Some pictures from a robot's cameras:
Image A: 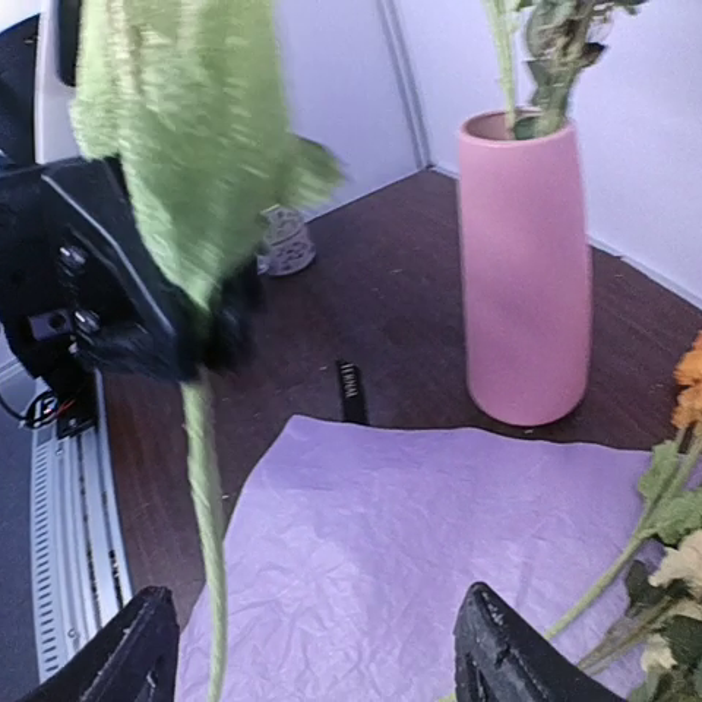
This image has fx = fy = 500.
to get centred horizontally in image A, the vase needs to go left.
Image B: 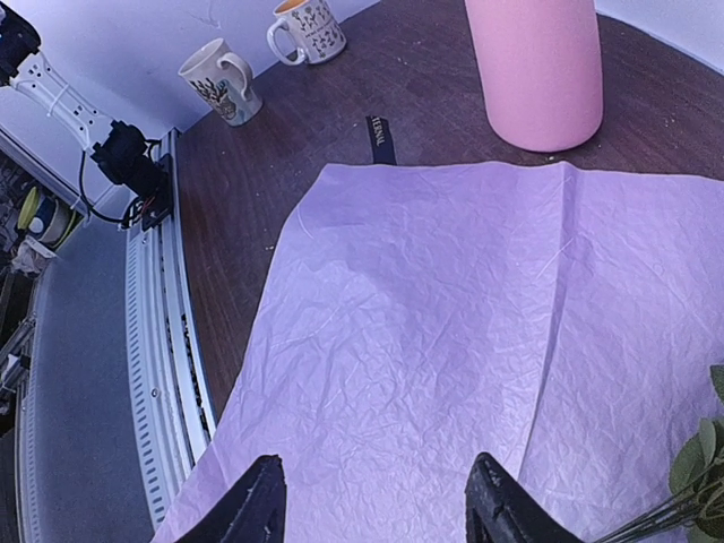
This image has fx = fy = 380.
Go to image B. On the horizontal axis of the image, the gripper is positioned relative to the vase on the left.
